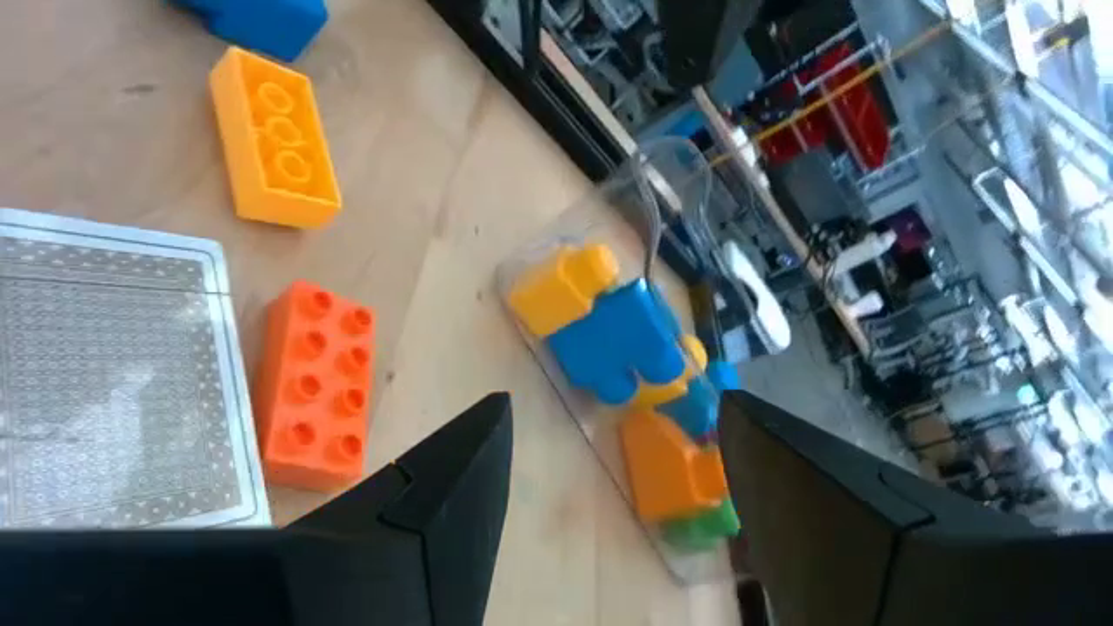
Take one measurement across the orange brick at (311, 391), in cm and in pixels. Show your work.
Real size: about 6.6 cm
Edge pixels: (304, 487), (320, 289)
Size in pixels = sqrt((320 - 304)^2 + (487 - 289)^2) = 199 px
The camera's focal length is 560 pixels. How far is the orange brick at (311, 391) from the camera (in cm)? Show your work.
Distance from the camera = focal length * real size / size in pixels = 560 * 6.6 / 199 = 18.6 cm
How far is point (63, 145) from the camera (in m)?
0.168
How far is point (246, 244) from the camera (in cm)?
20.4
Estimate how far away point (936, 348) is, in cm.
415.5
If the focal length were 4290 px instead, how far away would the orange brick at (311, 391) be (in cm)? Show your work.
Distance from the camera = focal length * real size / size in pixels = 4290 * 6.6 / 199 = 142.3 cm
